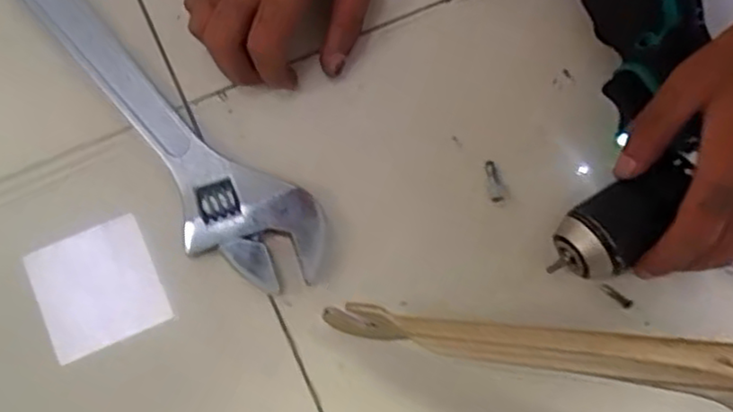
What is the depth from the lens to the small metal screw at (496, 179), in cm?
38.7
